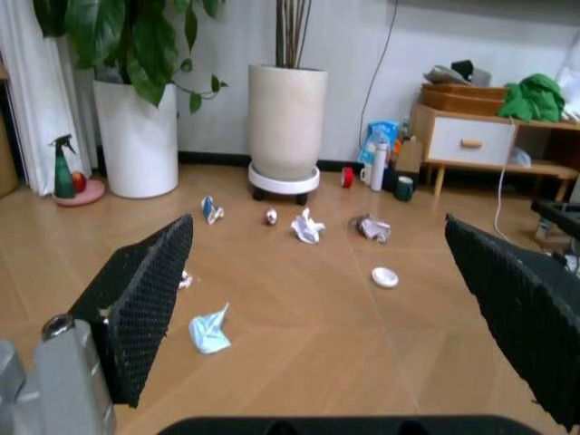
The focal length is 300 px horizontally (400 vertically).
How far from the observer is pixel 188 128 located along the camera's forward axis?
1.829 metres

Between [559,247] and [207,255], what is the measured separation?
1.551 meters

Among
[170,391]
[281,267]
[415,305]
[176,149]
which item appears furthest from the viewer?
[176,149]

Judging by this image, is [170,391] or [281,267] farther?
[281,267]

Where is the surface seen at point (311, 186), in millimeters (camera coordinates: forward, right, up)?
(1488, 117, 126)

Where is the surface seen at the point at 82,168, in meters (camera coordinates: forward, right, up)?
(1.414, -1.016, 0.188)

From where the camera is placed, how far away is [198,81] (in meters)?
1.755

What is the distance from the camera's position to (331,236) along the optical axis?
1.275 m

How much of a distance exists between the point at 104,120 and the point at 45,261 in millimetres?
559

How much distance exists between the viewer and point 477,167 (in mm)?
1684

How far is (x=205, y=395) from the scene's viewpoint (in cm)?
66.0

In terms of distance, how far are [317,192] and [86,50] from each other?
1147mm

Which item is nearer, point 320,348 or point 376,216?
point 320,348

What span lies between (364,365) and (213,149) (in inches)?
57.03

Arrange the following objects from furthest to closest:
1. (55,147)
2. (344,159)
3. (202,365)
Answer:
(344,159) > (55,147) > (202,365)

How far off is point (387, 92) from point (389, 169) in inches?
15.55

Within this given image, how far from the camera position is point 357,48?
1761mm

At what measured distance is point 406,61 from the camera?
1.796 m

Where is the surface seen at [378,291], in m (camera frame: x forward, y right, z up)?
(1.009, 0.312, -0.187)

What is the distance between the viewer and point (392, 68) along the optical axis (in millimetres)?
1805

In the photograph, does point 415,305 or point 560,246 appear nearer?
point 415,305

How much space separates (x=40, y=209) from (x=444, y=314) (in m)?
1.627

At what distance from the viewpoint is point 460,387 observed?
2.401 feet
